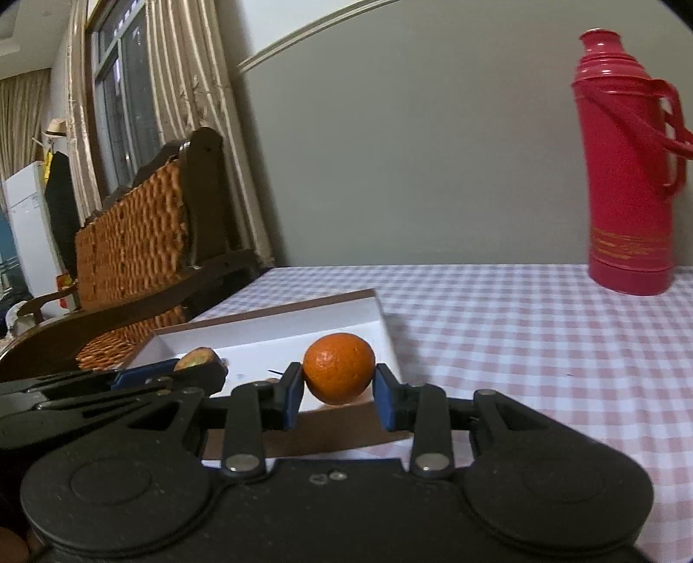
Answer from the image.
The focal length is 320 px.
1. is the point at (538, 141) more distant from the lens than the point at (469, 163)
No.
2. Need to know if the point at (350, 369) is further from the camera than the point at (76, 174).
No.
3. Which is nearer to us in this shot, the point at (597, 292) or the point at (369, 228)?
The point at (597, 292).
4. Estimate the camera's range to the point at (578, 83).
26.4 centimeters.
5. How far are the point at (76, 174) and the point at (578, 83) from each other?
232.0 centimeters.
